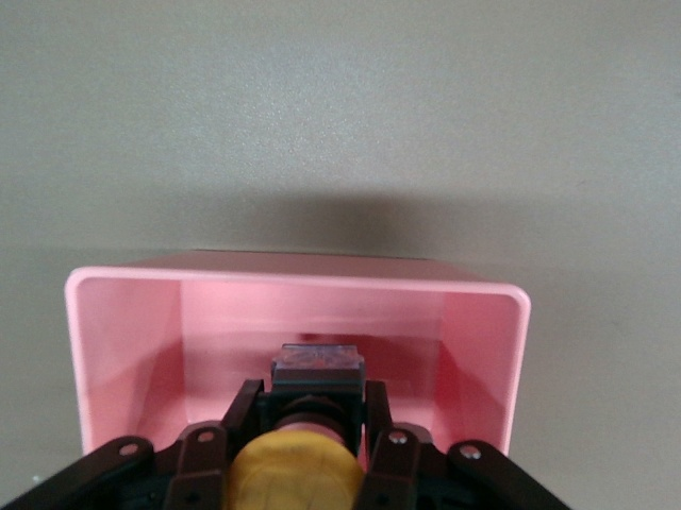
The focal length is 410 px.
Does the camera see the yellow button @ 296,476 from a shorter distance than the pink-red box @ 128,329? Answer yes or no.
Yes
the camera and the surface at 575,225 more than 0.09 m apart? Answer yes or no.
Yes
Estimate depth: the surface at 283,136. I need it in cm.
Estimated at 18.7 cm.
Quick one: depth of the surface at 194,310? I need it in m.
That's 0.200 m.
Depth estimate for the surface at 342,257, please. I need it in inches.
Depth: 7.6 in.
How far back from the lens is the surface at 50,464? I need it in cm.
About 21.8 cm from the camera.
